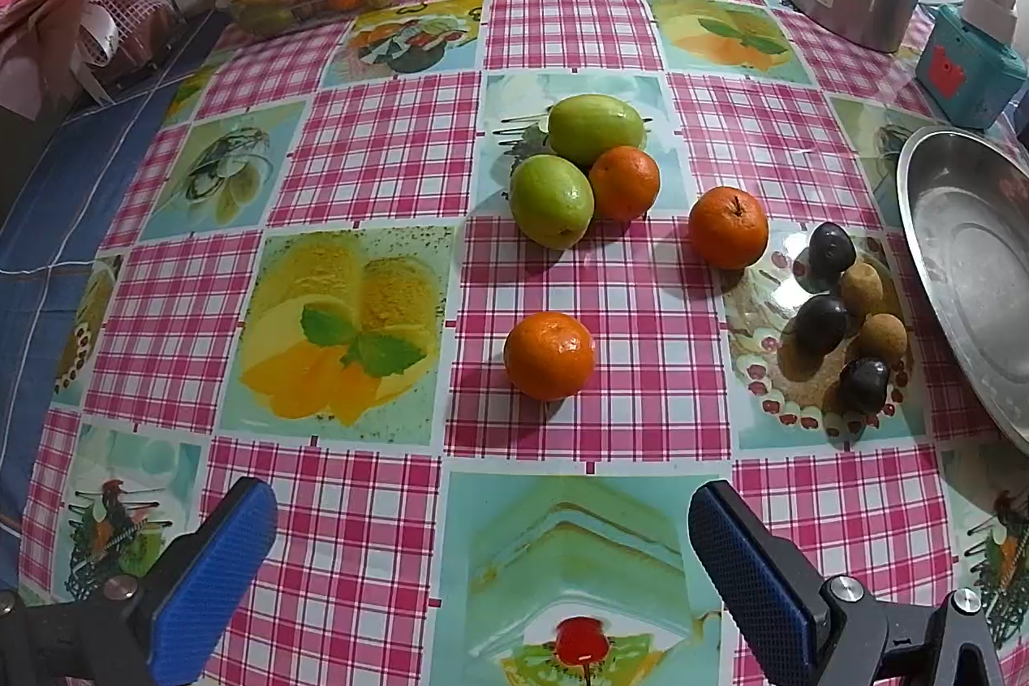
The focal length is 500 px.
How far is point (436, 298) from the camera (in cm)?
24.0
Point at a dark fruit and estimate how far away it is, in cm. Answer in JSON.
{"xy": [865, 380], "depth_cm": 17.1}
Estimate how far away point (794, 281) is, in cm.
21.6
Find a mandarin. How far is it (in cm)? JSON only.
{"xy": [725, 222], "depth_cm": 20.0}
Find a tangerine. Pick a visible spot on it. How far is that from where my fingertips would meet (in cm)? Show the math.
Where the fingertips would meet: pixel (478, 464), depth ≈ 13.1 cm
Tangerine: pixel (549, 354), depth ≈ 18.8 cm
Ahead = object depth − fingertip depth = 18.8 − 13.1 = 5.7 cm
Right of the fingertips ≈ 2.7 cm
Down from the fingertips ≈ -2.7 cm
Straight-line distance = √(ahead² + right² + down²) = √(5.7² + 2.7² + (-2.7)²) = 6.9 cm
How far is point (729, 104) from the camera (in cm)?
26.8
